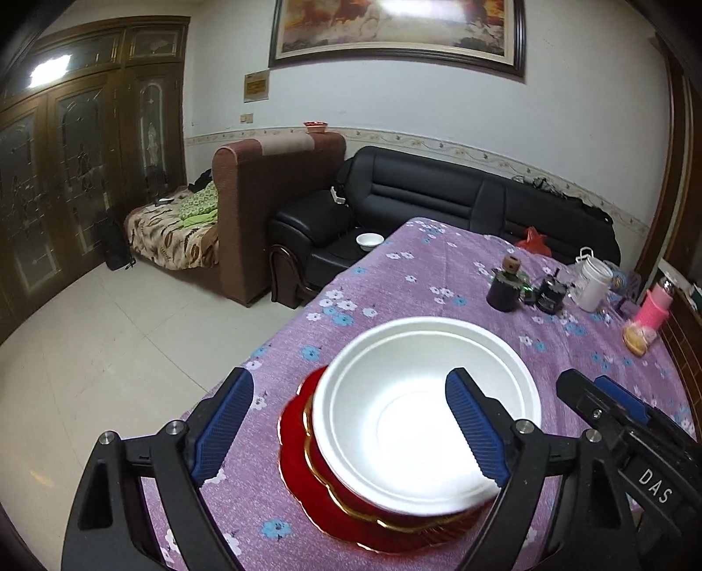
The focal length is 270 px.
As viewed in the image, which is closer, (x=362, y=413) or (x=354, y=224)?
(x=362, y=413)

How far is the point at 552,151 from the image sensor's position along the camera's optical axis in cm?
116.5

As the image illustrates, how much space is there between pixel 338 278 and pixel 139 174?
2.990 metres

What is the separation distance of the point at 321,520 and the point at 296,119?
7.656ft

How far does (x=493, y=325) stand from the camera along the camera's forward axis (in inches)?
15.61

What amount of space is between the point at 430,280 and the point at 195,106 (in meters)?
3.258

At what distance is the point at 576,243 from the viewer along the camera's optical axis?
1152 mm

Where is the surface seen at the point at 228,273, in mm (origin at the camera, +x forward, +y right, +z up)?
(1433, -692, 125)

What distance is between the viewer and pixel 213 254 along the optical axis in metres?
1.387

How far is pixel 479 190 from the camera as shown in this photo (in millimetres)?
1328

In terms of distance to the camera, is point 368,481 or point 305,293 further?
point 305,293

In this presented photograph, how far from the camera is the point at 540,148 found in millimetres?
1198

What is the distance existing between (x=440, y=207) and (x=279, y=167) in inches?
36.11

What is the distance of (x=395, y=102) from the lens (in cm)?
146.5

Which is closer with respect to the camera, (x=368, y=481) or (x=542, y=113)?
(x=368, y=481)

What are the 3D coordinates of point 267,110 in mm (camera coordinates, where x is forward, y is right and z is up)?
(1855, -713, 1605)

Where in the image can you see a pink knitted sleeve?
[656,308]

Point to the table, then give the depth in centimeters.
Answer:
[395,281], 46.8 centimeters

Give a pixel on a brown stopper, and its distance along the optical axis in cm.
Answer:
(511, 264), 40.7 cm

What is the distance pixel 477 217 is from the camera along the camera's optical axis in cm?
135.4

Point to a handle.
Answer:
(584,251)

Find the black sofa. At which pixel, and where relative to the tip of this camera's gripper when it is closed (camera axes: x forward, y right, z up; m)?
(439,193), offset (1.298, 0.520, 0.624)
